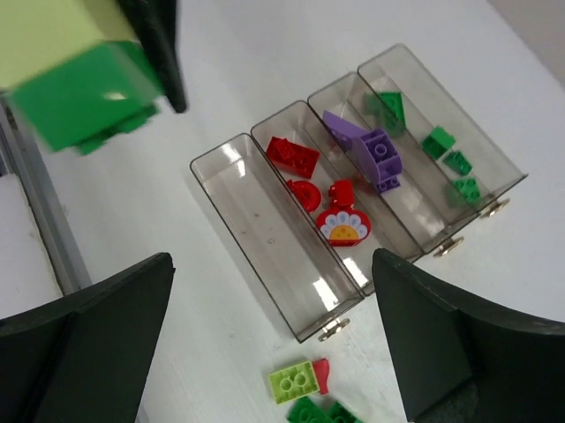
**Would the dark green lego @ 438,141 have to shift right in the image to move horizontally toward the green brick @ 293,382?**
no

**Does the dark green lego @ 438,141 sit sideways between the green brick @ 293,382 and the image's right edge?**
yes

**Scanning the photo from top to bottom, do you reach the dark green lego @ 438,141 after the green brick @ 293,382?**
no

